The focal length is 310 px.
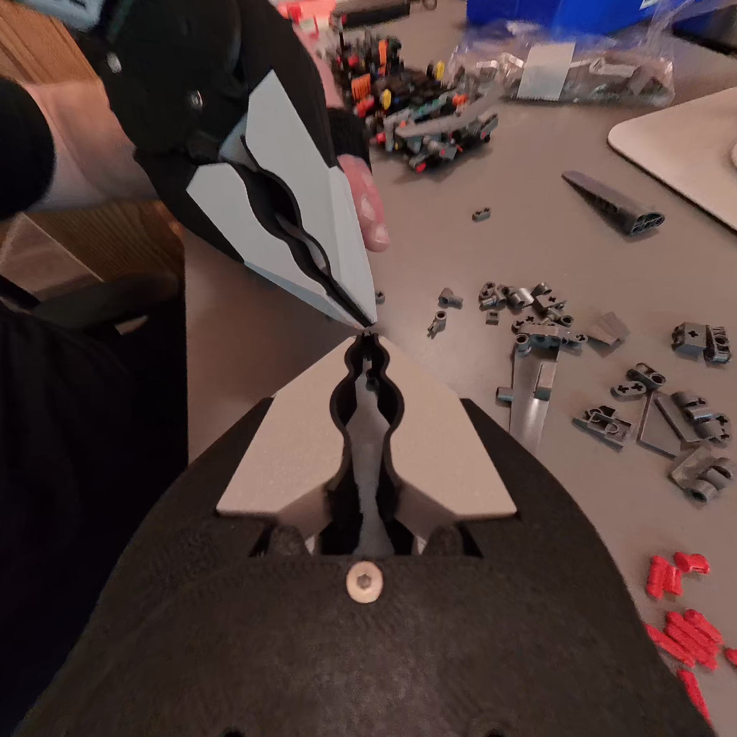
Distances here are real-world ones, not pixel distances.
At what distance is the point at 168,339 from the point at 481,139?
412 millimetres

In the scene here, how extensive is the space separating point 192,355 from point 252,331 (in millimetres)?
45

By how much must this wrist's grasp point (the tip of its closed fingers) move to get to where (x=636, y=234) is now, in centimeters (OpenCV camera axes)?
(19.1, -8.1, 6.9)

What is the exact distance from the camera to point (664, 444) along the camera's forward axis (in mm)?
151

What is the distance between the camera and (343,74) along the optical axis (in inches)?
13.27

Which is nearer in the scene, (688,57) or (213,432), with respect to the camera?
(213,432)

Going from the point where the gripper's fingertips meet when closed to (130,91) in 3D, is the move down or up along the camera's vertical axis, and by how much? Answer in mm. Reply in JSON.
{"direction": "up", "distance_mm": 103}

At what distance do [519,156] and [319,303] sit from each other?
0.27 metres

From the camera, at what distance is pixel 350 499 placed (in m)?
0.16

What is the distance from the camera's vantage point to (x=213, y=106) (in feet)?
0.42

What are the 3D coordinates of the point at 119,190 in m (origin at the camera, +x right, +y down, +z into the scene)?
(-0.247, -0.177, 0.307)

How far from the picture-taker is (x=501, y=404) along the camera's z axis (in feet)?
0.57

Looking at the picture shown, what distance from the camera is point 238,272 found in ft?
0.84

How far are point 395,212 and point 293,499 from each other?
26.3 cm

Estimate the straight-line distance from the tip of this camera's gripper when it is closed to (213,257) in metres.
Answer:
0.20

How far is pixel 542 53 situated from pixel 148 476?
530 millimetres

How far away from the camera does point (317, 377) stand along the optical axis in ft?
0.34

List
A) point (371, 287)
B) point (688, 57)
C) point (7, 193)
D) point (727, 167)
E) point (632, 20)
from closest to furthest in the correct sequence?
point (371, 287)
point (727, 167)
point (7, 193)
point (688, 57)
point (632, 20)

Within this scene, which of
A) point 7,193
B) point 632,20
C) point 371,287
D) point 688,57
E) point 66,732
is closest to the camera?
point 66,732

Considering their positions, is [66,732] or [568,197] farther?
[568,197]

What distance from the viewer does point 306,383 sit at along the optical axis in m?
0.10

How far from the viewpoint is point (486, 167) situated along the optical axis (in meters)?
0.28

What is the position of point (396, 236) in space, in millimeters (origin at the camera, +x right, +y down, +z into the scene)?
(23, -109, 254)

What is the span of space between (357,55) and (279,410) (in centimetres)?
40.1

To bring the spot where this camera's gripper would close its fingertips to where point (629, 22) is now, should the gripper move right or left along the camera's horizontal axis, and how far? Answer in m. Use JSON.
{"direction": "right", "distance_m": 0.316}

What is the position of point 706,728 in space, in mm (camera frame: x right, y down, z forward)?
(44, 46, 40)
